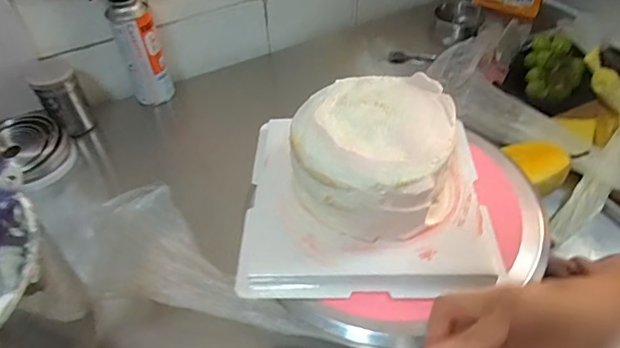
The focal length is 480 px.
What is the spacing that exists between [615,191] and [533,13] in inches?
20.89

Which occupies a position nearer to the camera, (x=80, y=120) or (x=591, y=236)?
(x=591, y=236)

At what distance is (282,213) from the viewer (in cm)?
46.2

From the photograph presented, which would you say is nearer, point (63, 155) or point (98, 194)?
point (63, 155)

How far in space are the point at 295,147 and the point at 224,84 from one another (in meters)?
0.54

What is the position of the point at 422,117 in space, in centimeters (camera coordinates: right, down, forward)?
(9.8, -5.0, 41.9)

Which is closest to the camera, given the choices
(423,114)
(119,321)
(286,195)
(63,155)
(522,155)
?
(423,114)

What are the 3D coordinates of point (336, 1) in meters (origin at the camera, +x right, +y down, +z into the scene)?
(0.048, -0.319, 0.884)

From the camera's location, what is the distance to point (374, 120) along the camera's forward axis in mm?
419

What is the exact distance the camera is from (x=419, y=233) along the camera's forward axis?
0.42 metres

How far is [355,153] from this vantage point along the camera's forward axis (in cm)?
38.7

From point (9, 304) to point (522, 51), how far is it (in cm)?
80.1

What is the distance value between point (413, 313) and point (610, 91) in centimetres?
53.8

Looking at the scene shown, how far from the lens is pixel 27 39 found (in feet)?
2.35

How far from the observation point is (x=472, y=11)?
944mm

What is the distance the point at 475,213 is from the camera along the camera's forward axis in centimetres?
44.8

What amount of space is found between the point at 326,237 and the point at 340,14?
596mm

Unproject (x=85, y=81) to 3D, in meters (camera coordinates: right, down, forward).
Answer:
(-0.370, -0.152, 0.787)

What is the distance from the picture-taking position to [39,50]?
28.73 inches

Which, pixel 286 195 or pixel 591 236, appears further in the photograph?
pixel 591 236

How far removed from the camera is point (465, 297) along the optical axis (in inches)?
13.42

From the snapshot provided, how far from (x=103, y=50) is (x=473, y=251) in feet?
2.08

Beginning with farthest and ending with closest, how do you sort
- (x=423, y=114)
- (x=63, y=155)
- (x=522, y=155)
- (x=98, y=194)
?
(x=98, y=194)
(x=63, y=155)
(x=522, y=155)
(x=423, y=114)
